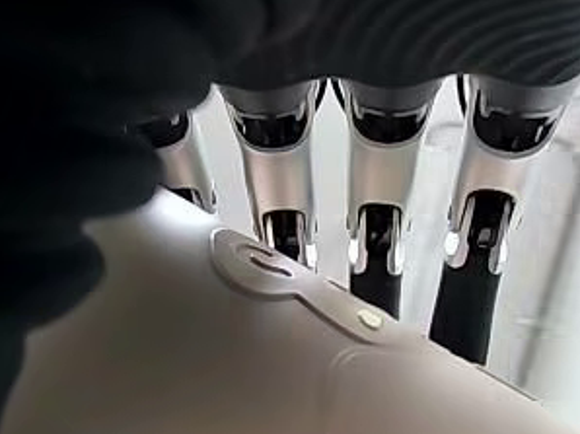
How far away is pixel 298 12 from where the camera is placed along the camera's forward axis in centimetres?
7.1

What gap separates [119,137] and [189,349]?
35 millimetres

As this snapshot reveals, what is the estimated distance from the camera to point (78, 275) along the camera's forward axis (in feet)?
0.207

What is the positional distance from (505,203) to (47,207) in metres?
0.112

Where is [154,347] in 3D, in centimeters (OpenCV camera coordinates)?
(-1.9, 1.8, 8.4)

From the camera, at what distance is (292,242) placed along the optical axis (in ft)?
0.547

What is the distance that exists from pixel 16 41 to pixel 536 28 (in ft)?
0.204

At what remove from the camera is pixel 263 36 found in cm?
7.0

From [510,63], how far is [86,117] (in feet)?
0.201

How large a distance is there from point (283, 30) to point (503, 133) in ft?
0.217

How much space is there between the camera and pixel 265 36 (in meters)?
0.071

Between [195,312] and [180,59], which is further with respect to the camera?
[195,312]

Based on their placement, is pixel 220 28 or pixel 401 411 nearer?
pixel 220 28

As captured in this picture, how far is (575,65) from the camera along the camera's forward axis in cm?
9.4

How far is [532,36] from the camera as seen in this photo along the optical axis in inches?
3.32

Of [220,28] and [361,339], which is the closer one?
[220,28]

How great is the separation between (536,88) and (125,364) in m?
0.076

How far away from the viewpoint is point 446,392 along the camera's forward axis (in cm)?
9.2

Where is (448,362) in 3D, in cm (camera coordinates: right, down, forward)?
(2.6, 2.4, 9.7)

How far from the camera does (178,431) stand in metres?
0.080

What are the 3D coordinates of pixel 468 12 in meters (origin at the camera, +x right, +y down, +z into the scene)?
(0.022, -0.024, 0.080)
